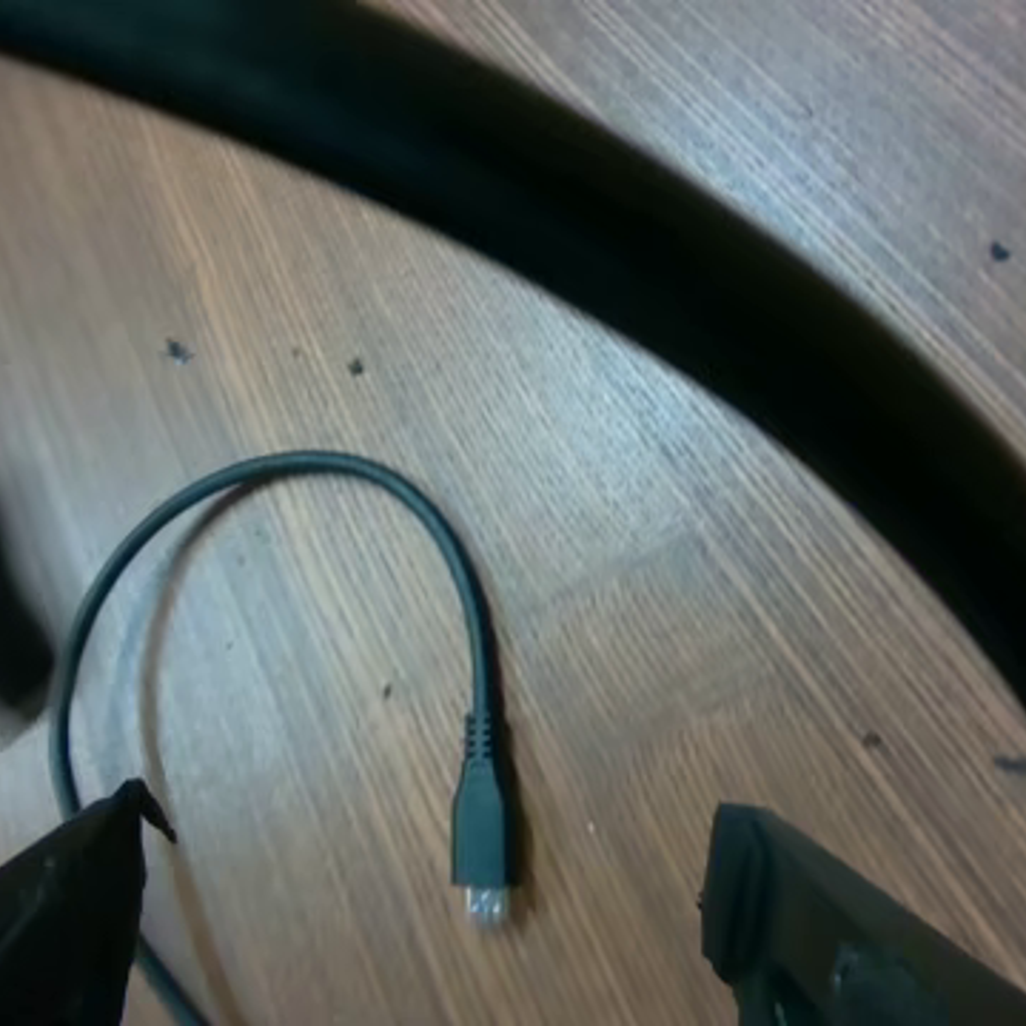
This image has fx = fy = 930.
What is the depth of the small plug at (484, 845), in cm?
20.9
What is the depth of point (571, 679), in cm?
21.5
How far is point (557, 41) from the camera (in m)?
0.26
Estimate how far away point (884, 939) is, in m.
0.07
